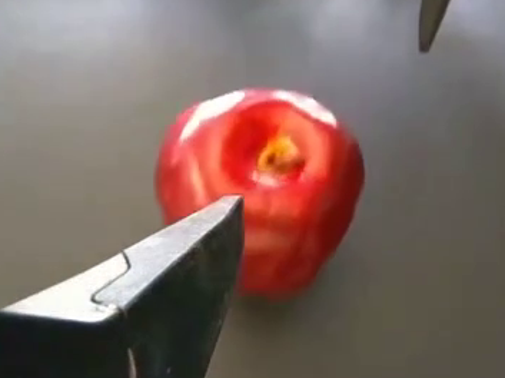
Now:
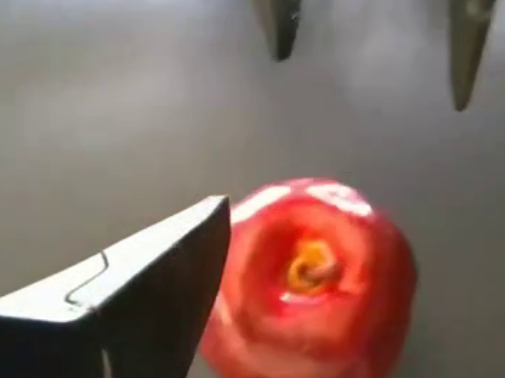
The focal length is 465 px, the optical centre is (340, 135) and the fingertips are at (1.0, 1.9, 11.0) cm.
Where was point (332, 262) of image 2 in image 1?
[296, 156]
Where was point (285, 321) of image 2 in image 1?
[252, 194]
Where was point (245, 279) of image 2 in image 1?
[221, 157]
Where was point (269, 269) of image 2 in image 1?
[242, 153]
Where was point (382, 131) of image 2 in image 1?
[340, 69]
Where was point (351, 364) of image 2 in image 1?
[302, 237]
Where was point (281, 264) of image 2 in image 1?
[252, 150]
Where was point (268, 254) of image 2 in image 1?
[241, 141]
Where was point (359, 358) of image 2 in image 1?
[310, 233]
